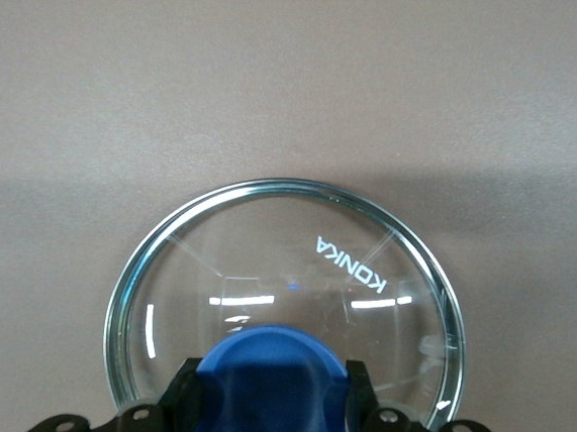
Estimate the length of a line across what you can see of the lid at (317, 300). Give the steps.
Real span ≈ 16.9 cm
Opposite edges: (115, 286), (459, 311)
Span in the image = sqrt((459 - 115)^2 + (311 - 286)^2) = 345 px
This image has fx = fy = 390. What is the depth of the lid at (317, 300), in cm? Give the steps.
Depth = focal length * real span / span in the image = 390 * 16.9 / 345 = 19.1 cm
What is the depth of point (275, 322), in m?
0.196
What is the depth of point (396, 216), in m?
0.192
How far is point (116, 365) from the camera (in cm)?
19.7
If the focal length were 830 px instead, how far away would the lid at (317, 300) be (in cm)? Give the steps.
Depth = focal length * real span / span in the image = 830 * 16.9 / 345 = 40.7 cm
